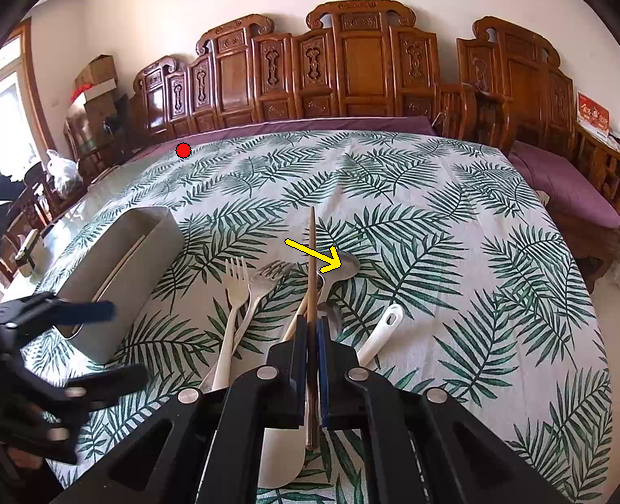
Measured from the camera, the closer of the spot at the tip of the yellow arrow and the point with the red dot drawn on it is the spot at the tip of the yellow arrow.
